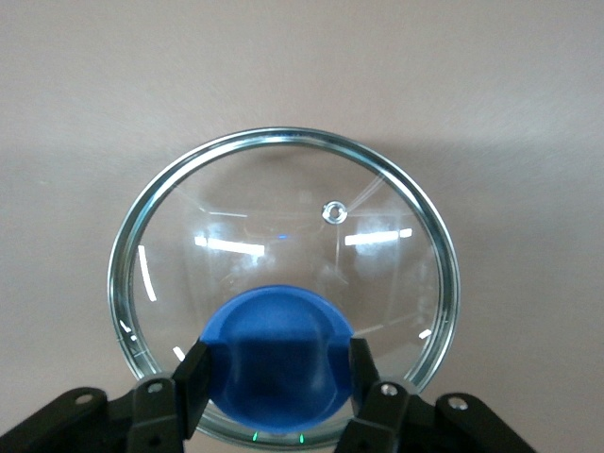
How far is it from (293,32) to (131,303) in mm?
174

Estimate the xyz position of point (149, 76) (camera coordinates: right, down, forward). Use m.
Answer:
(-0.093, -0.092, 0.216)

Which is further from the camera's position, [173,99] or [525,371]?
[525,371]

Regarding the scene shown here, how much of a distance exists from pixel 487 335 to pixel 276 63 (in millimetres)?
226

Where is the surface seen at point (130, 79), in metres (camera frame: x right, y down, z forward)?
(-0.104, -0.090, 0.217)

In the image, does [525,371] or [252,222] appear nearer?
[252,222]

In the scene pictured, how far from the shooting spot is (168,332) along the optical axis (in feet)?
0.802

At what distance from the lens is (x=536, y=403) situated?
26.1 cm

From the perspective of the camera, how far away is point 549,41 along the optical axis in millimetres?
214

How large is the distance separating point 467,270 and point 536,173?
7.5cm

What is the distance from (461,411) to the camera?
0.103 m

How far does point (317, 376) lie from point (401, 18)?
0.200 m

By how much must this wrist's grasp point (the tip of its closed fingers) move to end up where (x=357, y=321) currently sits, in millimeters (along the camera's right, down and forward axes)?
(44, -4, 70)

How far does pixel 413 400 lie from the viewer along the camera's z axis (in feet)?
0.386

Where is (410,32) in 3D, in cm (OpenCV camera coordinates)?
(6.2, -11.6, 21.3)

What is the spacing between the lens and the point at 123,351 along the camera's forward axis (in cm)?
18.0

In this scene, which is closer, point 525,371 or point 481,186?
point 481,186

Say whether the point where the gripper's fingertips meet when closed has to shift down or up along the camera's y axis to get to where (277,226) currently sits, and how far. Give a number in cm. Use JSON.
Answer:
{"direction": "up", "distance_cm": 6.4}

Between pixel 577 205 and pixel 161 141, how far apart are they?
0.266m

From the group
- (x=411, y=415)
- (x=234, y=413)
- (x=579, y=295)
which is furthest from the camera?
(x=579, y=295)

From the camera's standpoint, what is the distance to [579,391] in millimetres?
259

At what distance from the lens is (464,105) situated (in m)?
0.221

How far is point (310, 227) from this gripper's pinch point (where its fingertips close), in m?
0.088

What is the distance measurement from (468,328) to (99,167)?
26.4cm

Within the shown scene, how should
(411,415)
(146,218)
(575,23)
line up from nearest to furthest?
(411,415) < (146,218) < (575,23)

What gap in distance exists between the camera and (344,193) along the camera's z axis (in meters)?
0.220

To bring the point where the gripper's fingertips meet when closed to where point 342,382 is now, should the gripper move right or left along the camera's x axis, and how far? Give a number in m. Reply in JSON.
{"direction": "right", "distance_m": 0.024}
